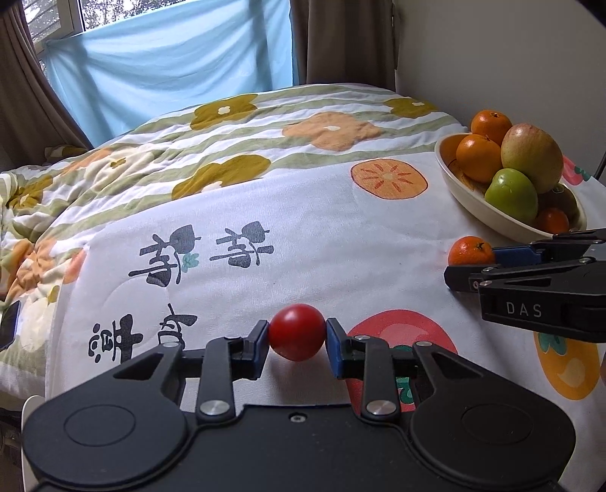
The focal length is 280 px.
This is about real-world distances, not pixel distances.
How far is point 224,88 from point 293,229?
4.562ft

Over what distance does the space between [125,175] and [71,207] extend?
0.219m

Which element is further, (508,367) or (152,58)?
(152,58)

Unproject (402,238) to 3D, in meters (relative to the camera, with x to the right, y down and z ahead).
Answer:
(0.087, -0.020, 0.224)

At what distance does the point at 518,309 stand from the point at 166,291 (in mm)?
231

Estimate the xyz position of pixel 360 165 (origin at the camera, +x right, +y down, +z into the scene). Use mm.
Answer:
(72, -112, 305)

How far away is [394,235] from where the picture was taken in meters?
0.227

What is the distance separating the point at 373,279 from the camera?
0.658ft

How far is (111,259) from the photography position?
0.768 ft

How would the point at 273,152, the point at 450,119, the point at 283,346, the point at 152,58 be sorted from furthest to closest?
the point at 152,58 > the point at 450,119 > the point at 273,152 > the point at 283,346

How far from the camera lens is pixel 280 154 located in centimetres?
68.4

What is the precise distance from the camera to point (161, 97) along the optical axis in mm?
1153

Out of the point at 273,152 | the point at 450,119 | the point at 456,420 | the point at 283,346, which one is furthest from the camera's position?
the point at 450,119

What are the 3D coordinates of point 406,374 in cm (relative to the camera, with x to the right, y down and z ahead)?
(4.1, 4.2, 9.5)

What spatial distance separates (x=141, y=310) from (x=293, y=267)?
0.125m

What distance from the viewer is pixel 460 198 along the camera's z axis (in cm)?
23.0

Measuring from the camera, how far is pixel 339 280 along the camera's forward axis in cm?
20.2

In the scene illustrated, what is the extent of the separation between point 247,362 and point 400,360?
0.058 m

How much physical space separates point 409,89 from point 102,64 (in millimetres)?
1577

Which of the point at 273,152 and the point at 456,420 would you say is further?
the point at 273,152

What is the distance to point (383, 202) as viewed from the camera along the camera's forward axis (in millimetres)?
257

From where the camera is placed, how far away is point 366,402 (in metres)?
0.064

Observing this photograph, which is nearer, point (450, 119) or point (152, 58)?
point (450, 119)
